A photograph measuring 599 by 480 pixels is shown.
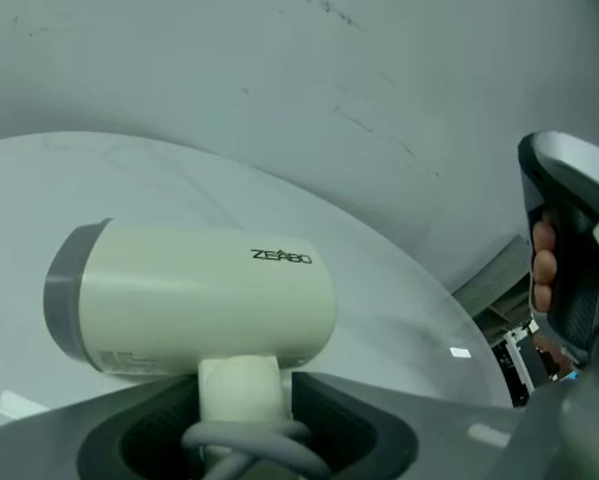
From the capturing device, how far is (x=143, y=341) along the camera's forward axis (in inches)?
2.21

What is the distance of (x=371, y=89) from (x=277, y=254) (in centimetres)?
39.0

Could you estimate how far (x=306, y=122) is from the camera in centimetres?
35.4

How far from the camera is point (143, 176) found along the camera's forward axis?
0.20 metres

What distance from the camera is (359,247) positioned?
366 mm

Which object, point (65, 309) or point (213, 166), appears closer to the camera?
point (65, 309)

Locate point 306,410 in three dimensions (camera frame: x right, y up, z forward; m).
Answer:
(0.007, -0.069, 0.072)

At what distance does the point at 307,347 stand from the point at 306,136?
1.195ft

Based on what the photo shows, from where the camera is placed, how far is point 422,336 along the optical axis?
0.926ft

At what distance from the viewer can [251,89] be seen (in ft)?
0.99

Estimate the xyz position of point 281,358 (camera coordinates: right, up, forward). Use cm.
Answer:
(-0.6, -5.1, 8.3)

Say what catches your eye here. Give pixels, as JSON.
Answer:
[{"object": "grey cord", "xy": [250, 445]}]

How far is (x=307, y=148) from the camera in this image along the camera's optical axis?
0.38m

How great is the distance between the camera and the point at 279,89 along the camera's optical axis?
312mm

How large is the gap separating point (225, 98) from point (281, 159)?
141 millimetres

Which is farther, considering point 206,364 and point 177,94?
point 177,94

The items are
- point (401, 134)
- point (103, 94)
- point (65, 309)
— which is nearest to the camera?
point (65, 309)

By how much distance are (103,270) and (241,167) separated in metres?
0.34
